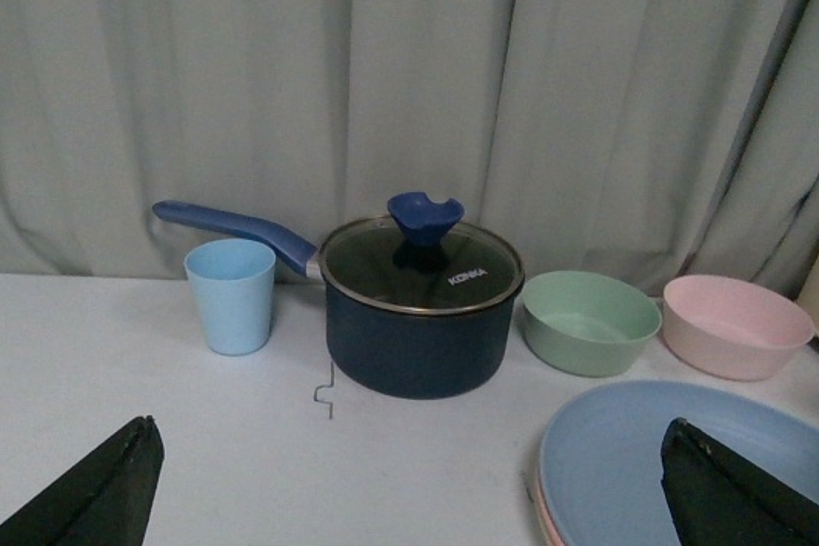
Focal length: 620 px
The light blue plate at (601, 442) relative to the end effector axis, up/down, as seen from the wrist camera? I need it in cm. Reply in plain English.

24.1 cm down in the wrist view.

Where does the light blue plate sit laterally compared with the fingertips? I need it in cm. Reply in plain English.

17.6 cm to the right, roughly.

I need to know whether the blue cup is less than 70 cm from the hand's fingertips.

yes

The light blue plate — how far ahead of the fingertips along the approach axis? I need it in cm. Reply in plain English.

About 24.8 cm along the axis.

